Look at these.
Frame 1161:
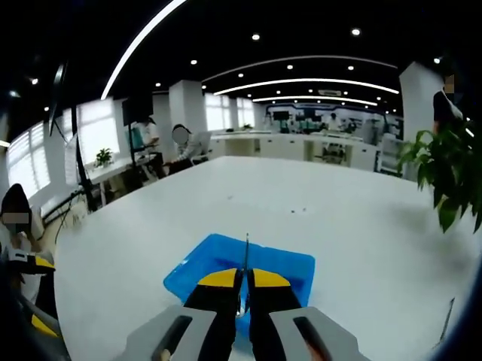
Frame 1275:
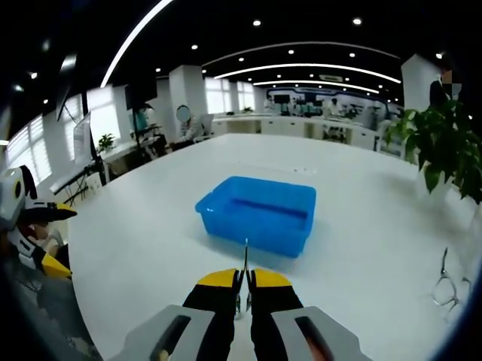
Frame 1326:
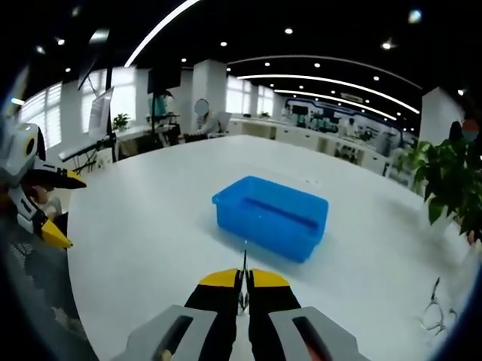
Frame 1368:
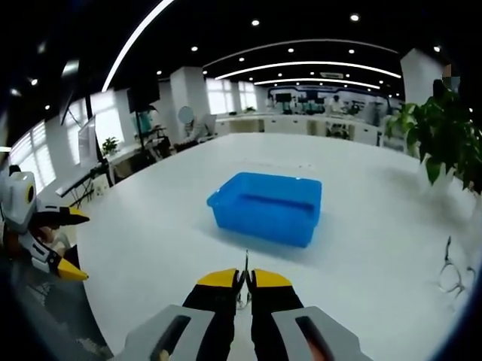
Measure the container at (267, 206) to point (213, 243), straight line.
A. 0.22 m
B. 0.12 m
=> B.
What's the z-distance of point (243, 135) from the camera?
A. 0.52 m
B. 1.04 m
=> B.
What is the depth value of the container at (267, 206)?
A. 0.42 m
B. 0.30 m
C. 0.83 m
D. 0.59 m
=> B.
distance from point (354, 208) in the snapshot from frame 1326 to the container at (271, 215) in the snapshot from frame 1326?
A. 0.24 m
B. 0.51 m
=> A.
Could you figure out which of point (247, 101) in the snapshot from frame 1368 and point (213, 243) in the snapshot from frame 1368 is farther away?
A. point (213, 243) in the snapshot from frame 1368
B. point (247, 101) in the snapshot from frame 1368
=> B.
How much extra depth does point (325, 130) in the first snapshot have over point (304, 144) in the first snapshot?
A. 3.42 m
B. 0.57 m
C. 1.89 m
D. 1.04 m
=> C.
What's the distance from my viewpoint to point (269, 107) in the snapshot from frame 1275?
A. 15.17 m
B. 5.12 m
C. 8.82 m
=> B.
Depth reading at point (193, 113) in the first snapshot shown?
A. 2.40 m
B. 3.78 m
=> B.
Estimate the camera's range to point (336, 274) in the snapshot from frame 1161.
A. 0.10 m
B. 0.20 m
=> B.
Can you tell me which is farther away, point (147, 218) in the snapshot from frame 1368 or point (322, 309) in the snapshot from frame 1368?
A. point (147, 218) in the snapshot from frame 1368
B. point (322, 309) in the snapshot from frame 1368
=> A.
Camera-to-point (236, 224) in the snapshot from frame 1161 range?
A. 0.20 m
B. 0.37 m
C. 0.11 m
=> B.
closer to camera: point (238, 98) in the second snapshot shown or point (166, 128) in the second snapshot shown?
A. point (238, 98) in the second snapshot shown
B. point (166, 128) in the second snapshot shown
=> B.
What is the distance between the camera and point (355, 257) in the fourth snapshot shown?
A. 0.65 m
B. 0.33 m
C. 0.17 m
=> C.
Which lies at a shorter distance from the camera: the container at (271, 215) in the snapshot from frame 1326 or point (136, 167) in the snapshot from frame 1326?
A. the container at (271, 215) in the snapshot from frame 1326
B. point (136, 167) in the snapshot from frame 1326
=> A.
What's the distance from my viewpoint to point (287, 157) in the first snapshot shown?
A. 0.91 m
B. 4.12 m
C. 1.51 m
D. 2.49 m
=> D.
